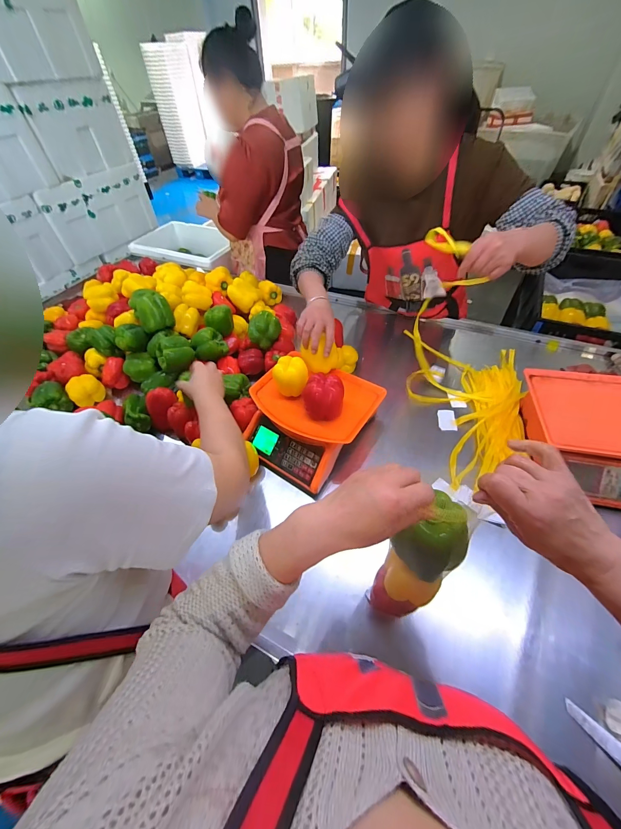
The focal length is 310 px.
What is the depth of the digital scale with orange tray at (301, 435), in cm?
77.0
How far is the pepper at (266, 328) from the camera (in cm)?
94.2
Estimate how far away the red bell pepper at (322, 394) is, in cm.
68.7
